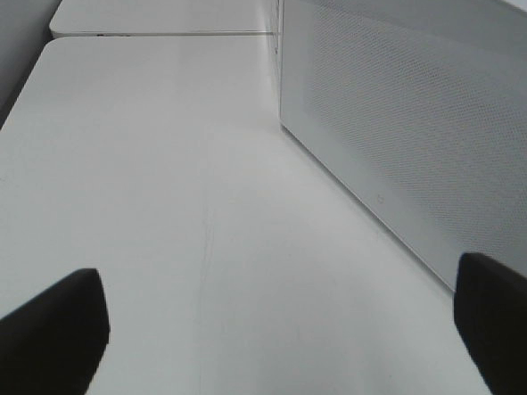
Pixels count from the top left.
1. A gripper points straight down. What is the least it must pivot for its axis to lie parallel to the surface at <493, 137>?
Approx. 1°.
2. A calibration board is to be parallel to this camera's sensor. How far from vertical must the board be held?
Approx. 49°.
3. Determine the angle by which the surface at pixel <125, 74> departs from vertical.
Approx. 90°.
